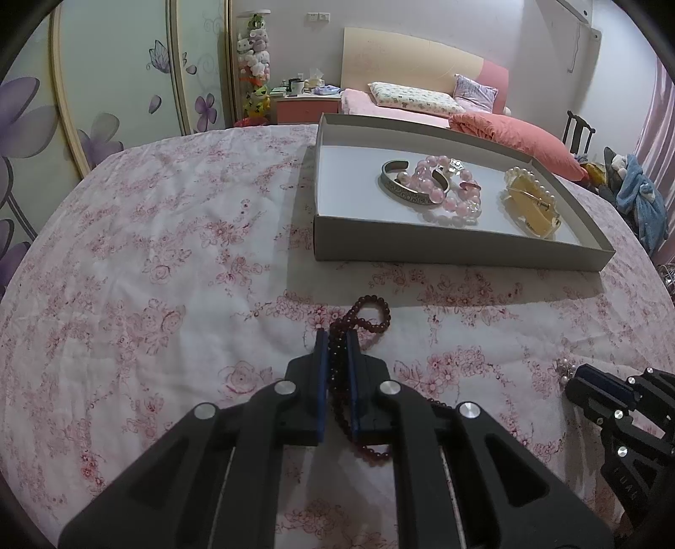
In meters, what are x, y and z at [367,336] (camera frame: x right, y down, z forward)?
(0.016, 0.032, 0.134)

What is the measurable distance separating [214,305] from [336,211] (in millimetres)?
112

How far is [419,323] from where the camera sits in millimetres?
140

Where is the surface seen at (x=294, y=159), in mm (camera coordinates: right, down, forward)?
(-45, -123, 254)

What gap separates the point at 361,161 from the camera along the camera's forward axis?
0.833 feet

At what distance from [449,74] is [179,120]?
6.564ft

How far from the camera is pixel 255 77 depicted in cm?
142.7

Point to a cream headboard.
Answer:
(405,59)

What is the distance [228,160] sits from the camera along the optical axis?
252 millimetres

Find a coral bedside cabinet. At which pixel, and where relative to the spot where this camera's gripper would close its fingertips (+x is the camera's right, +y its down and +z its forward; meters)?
(308, 108), offset (-0.201, -1.210, 1.415)

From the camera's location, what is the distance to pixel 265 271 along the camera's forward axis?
15.6 cm

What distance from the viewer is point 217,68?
49.51 inches

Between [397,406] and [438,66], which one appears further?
[438,66]

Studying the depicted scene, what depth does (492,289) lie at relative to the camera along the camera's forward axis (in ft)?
0.526

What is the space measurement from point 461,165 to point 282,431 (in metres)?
0.278

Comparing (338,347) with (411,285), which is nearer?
(338,347)

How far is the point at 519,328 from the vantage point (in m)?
0.140

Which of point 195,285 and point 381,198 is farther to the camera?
point 381,198

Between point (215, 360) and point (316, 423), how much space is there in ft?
0.251
